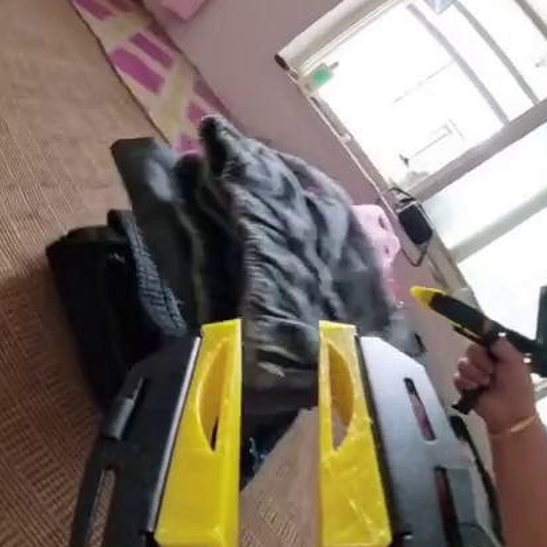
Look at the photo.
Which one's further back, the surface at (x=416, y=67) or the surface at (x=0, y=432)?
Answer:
the surface at (x=416, y=67)
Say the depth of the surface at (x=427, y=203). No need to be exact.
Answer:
4 feet
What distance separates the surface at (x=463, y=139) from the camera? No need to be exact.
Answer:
4 feet
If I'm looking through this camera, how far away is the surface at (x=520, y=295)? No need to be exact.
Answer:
4 feet
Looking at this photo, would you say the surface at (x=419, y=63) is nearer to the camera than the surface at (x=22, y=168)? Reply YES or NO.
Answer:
NO
